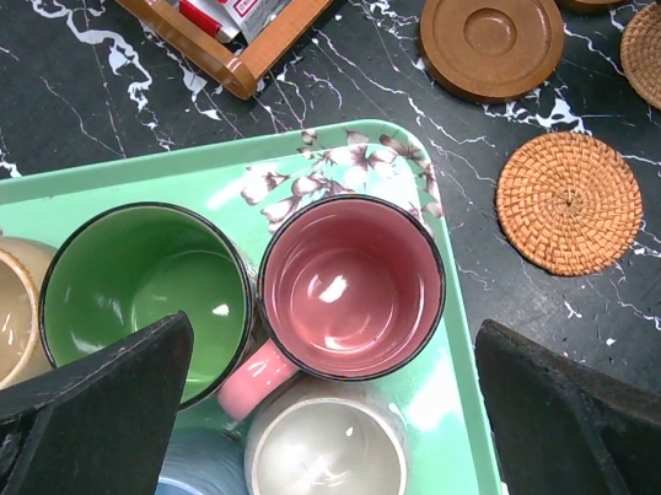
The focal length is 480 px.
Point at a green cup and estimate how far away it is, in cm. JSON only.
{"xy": [141, 263], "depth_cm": 30.1}
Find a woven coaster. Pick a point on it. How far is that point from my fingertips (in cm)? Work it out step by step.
Where the fingertips would meet: at (330, 331), depth ~ 14.9 cm
Woven coaster: at (568, 199), depth ~ 34.9 cm
Forward = object depth - fingertip depth = 34.9 - 14.9 = 20.0 cm
Right of the fingertips ~ 17.1 cm
Down from the fingertips ~ -7.0 cm
Straight-line distance = sqrt(forward**2 + right**2 + down**2) = sqrt(20.0**2 + 17.1**2 + (-7.0)**2) = 27.2 cm
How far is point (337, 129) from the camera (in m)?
0.340
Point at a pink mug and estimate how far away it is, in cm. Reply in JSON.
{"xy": [352, 279], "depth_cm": 33.2}
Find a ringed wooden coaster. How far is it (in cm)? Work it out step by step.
Pixel: (490, 26)
Edge pixels: (420, 37), (563, 37)
Apparent size = 563 - 420 = 143 px
True size ~ 10.7 cm
Distance from the camera = focal length * true size / apparent size = 480 * 10.7 / 143 = 35.9 cm
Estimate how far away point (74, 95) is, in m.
0.359
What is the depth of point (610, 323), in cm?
34.3
